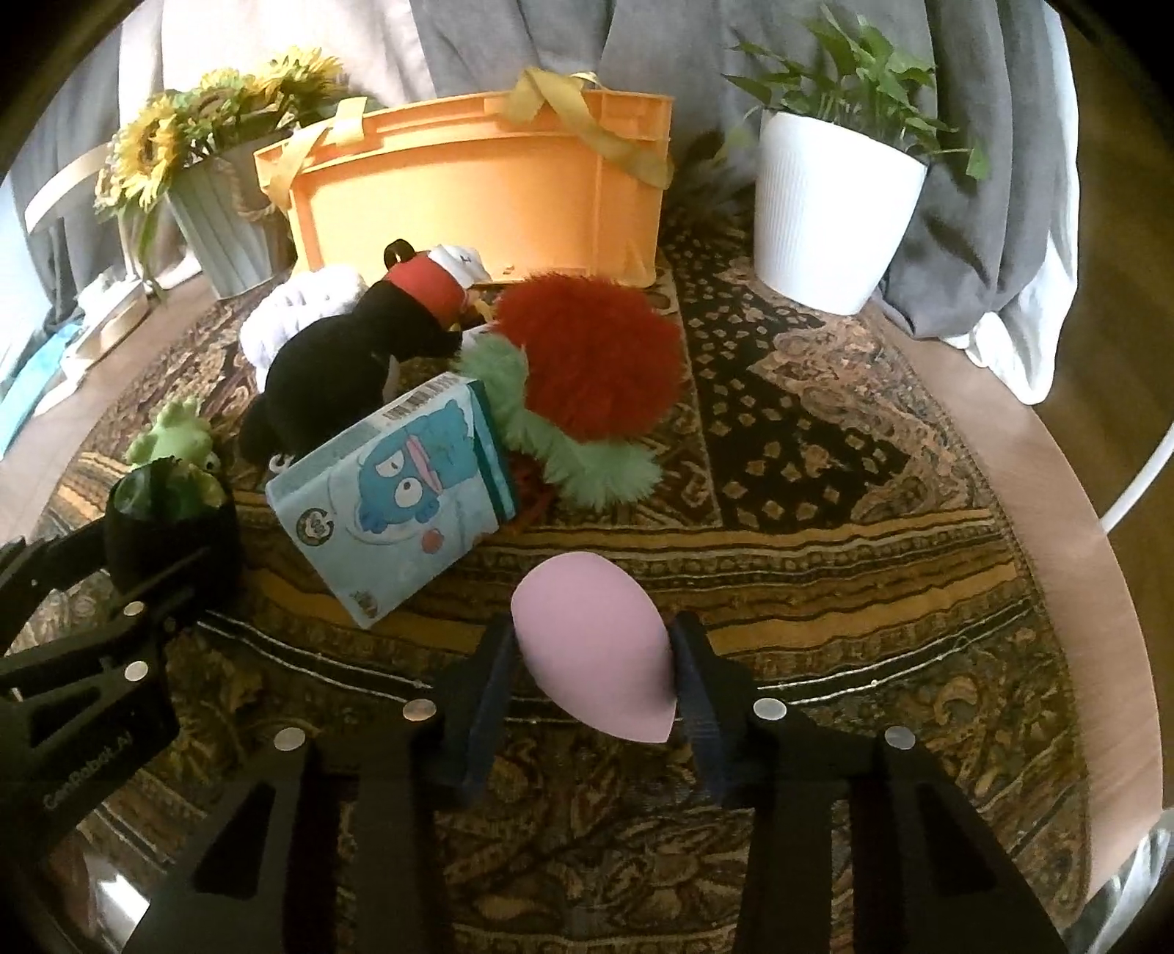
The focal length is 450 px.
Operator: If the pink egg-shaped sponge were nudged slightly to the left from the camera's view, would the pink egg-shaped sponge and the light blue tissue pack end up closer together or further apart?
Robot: closer together
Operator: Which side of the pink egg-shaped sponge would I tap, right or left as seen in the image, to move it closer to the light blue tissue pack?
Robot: right
